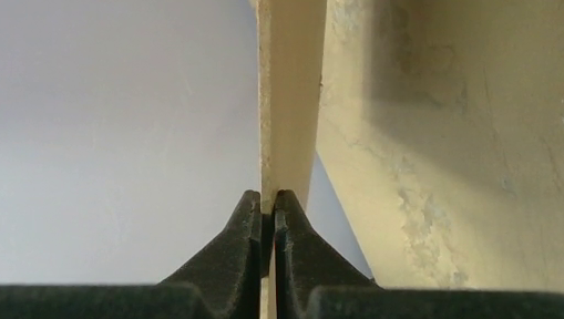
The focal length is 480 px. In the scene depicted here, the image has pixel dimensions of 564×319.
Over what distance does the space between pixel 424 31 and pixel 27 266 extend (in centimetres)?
54.2

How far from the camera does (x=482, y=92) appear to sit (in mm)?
336

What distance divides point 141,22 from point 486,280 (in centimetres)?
52.2

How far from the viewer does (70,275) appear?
61.3 centimetres

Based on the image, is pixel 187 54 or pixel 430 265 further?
pixel 187 54

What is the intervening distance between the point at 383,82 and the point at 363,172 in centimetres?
14.9

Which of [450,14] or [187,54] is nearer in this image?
[450,14]

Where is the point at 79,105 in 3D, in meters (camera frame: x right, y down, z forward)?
(-0.265, -0.070, 0.622)

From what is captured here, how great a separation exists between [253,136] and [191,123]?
89 millimetres

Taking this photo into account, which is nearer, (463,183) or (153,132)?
(463,183)

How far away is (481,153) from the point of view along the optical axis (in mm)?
367

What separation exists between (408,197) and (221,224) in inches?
10.84

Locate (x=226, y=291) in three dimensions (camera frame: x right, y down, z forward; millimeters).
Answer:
(-9, 21, 75)

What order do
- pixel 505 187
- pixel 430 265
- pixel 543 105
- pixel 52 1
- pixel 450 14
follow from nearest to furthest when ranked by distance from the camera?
pixel 543 105
pixel 450 14
pixel 505 187
pixel 430 265
pixel 52 1

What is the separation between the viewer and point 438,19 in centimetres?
34.3

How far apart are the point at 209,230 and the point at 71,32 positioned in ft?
1.052

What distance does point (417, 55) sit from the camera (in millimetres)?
382

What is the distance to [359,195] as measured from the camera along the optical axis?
611mm

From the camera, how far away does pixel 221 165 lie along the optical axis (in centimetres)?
66.9

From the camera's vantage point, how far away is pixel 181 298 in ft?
0.116

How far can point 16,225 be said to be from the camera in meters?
0.597

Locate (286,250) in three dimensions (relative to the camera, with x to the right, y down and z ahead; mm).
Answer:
(1, 18, 95)

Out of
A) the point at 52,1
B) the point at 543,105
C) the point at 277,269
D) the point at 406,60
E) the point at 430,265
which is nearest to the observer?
the point at 277,269
